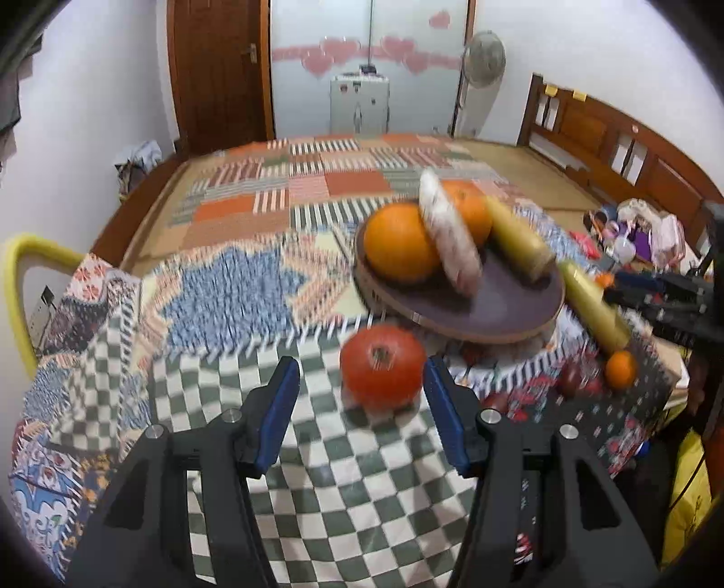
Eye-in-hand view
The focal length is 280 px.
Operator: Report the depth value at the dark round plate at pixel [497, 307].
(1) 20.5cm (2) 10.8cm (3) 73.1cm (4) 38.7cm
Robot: 1
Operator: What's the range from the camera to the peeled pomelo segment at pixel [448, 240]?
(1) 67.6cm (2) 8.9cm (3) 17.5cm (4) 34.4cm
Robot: 3
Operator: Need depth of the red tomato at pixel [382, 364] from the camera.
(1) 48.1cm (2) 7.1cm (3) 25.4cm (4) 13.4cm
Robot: 4
